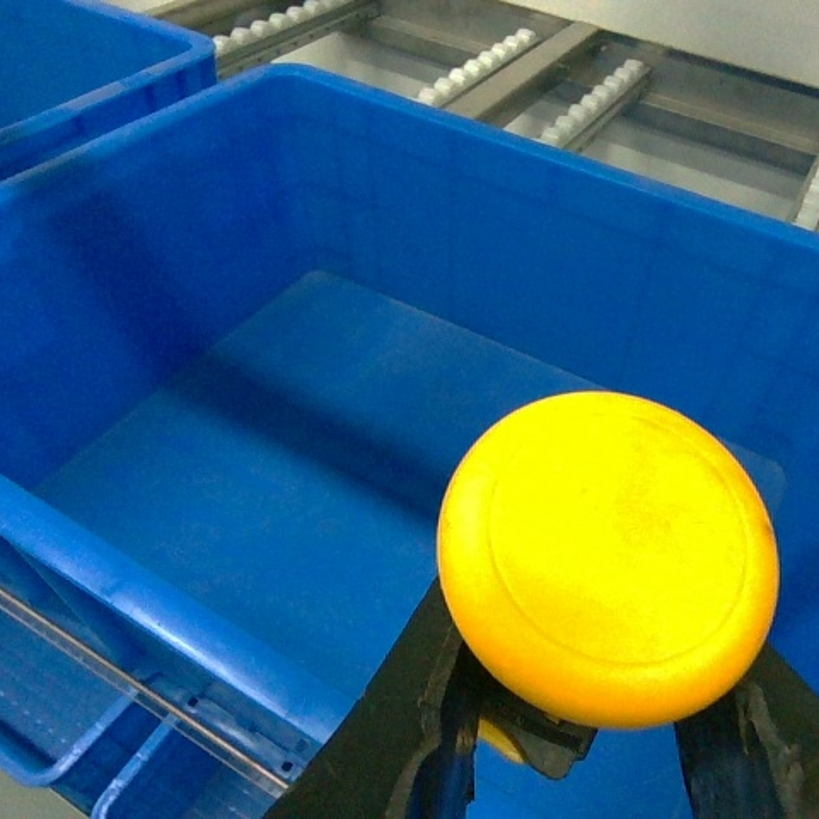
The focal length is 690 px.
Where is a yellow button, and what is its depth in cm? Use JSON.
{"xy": [609, 563], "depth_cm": 6.9}
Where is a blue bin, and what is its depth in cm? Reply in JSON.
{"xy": [243, 323], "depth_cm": 50.6}
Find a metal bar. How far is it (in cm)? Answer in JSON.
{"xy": [488, 101], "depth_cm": 76.9}
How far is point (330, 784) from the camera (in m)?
0.061
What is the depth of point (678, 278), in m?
0.397
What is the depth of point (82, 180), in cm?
35.6
